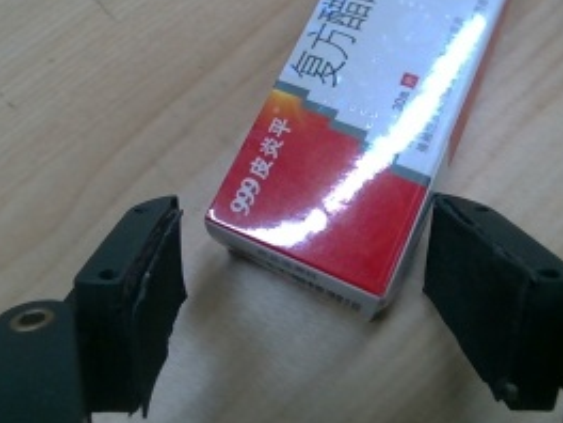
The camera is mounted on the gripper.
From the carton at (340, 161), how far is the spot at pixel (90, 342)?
roughly 64 mm
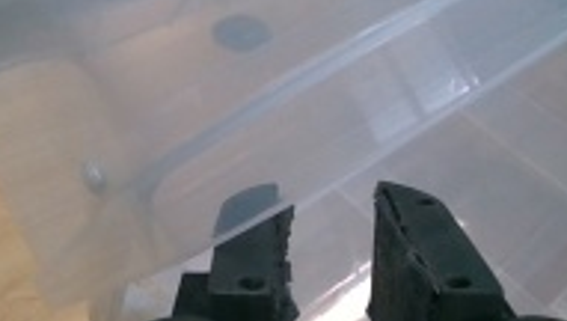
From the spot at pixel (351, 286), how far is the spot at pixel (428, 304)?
roughly 286 mm
